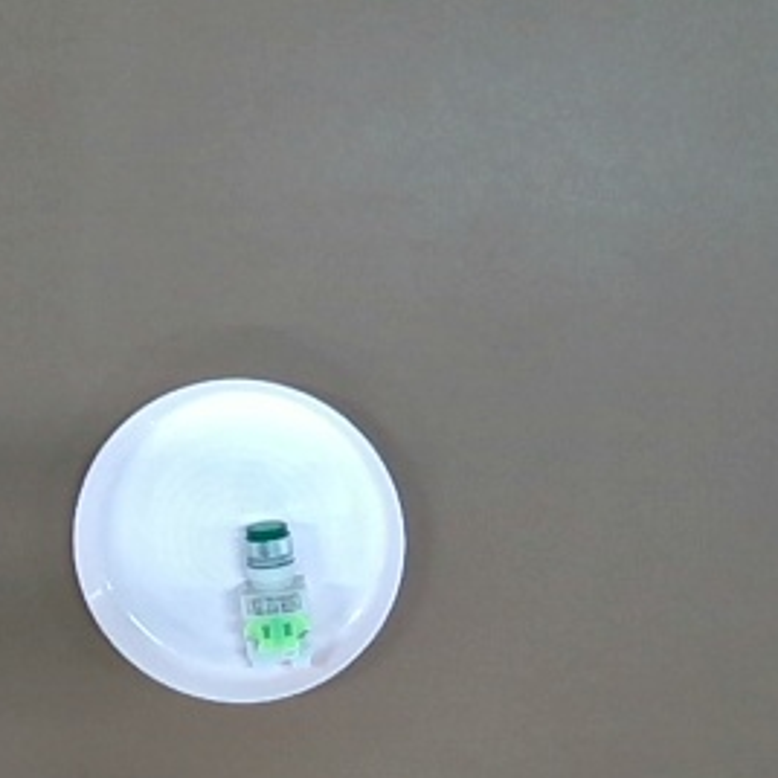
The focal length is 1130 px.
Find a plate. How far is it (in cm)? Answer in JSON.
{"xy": [227, 454], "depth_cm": 62.8}
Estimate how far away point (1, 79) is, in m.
0.60
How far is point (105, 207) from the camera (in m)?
0.61
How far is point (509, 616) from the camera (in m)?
0.64
